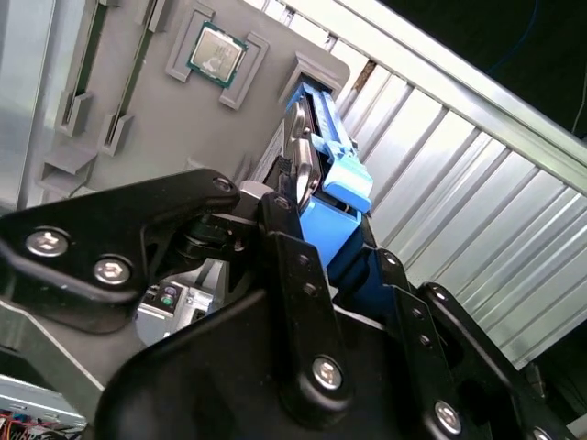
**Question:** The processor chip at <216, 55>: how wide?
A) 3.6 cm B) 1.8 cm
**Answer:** A

